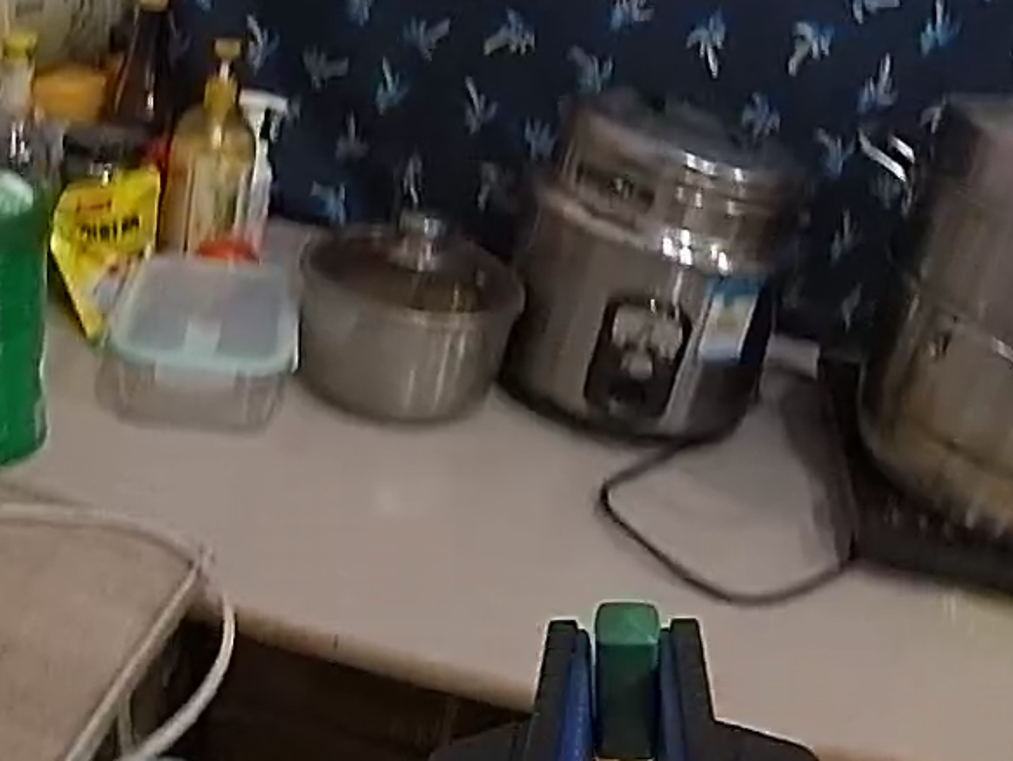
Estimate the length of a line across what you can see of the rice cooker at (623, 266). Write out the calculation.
Actual span ≈ 21.6 cm
Edges: (522, 241), (774, 304)
Span in pixels = √((774 - 522)² + (304 - 241)²) = 260 px
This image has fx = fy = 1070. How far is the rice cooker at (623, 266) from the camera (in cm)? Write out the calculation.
Distance from the camera = focal length × actual span / span in pixels = 1070 × 21.6 / 260 = 88.9 cm
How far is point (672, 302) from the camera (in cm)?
84.7
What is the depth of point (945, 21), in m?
1.005
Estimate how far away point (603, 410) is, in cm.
88.6
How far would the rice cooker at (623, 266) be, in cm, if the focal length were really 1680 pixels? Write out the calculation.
Distance from the camera = focal length × actual span / span in pixels = 1680 × 21.6 / 260 = 139.6 cm
